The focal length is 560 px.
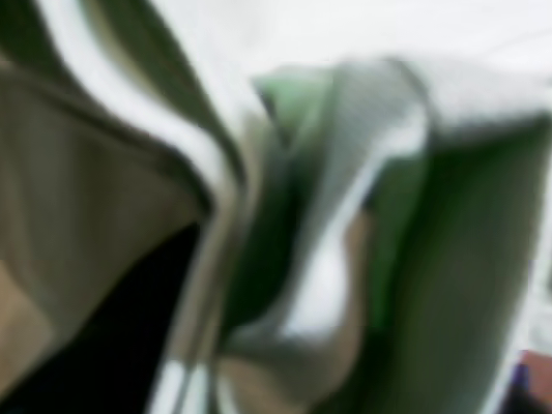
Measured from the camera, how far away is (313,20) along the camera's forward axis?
0.193m

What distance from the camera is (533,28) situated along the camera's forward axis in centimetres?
23.3

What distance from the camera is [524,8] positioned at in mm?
232

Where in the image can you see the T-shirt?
[324, 224]

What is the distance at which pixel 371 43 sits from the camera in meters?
0.202

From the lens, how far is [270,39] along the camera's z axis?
18.7cm

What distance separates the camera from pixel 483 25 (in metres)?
0.223
